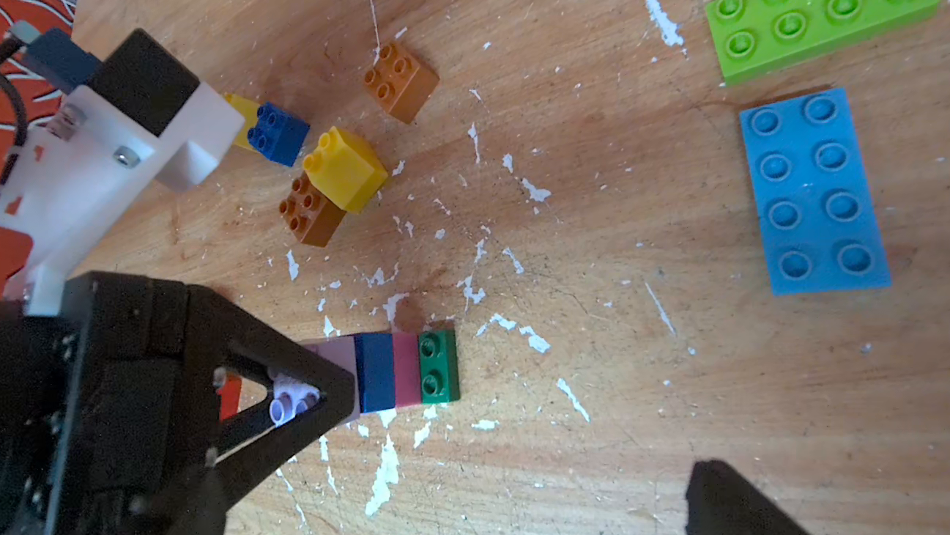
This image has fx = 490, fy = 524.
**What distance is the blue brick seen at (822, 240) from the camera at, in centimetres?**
16.6 centimetres

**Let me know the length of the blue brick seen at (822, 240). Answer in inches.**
2.5 inches

